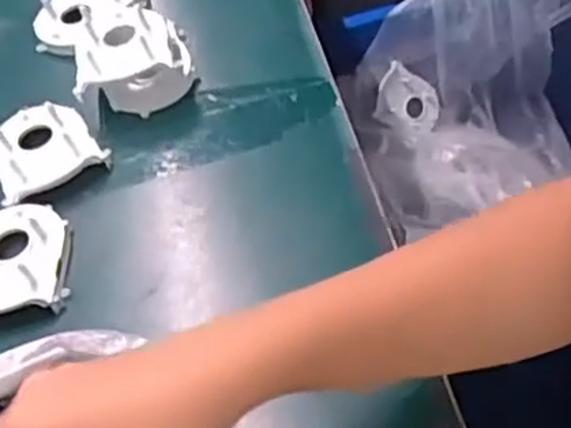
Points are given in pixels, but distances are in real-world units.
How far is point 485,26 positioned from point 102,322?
0.53m

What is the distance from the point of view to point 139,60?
579mm

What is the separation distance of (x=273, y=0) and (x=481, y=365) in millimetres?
355

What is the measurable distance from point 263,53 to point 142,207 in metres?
0.14

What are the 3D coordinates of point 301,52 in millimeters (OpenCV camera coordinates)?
(13, -114, 600)

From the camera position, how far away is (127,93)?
0.60 metres

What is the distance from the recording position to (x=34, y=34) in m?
0.67

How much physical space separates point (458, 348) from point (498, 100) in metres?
0.61

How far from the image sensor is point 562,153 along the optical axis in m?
0.90

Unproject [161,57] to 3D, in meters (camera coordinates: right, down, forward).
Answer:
(-0.081, -0.104, 0.581)

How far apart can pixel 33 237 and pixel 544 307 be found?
31.0cm

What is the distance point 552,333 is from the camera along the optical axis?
1.303 feet

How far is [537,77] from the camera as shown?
917 millimetres

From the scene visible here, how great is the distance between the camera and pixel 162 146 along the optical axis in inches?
22.83

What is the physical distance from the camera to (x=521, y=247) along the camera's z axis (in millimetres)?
383

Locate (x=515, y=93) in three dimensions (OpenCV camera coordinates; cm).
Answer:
(26.4, -13.8, 94.2)

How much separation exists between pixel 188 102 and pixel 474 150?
351 mm

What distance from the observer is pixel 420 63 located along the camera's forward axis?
0.90 m
